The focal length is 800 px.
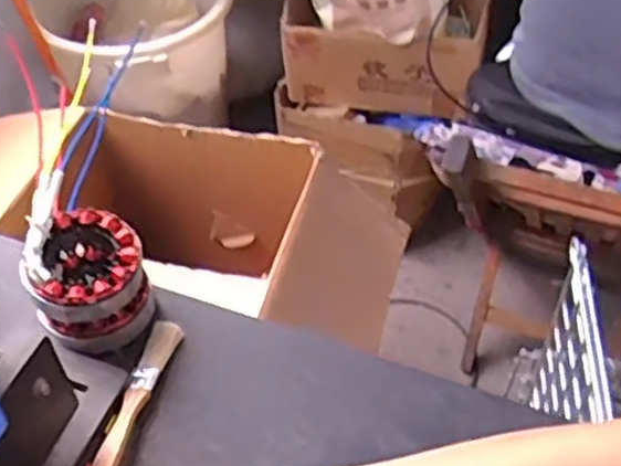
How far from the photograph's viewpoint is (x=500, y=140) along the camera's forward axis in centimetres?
106.3

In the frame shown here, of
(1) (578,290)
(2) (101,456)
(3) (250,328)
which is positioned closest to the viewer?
(2) (101,456)

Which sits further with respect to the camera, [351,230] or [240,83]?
[240,83]

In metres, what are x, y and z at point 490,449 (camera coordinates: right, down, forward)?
(0.084, 0.101, 0.386)

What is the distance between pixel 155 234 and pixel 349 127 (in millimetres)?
409

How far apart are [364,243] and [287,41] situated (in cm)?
48.3

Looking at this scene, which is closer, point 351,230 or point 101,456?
point 101,456

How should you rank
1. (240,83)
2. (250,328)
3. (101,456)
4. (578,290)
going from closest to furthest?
(101,456), (250,328), (578,290), (240,83)

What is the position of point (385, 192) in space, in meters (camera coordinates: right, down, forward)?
(0.144, -0.080, 1.543)

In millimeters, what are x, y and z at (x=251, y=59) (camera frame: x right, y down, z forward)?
(-142, -419, 1881)

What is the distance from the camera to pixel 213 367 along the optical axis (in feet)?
2.034

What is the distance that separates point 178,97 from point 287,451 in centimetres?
104.7

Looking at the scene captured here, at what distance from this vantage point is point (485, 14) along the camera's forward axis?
5.005ft

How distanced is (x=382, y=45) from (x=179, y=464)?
3.180 ft

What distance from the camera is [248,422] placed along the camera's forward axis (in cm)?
59.1

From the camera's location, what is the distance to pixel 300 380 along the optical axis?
60.2cm

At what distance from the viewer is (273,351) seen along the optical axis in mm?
618

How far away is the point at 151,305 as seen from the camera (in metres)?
0.648

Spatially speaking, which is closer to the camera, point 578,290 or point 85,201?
point 578,290

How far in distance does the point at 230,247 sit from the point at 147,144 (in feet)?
0.792

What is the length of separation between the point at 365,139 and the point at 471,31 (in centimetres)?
32.4

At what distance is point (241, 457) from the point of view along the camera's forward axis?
579 millimetres

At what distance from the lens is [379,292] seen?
114.4 cm
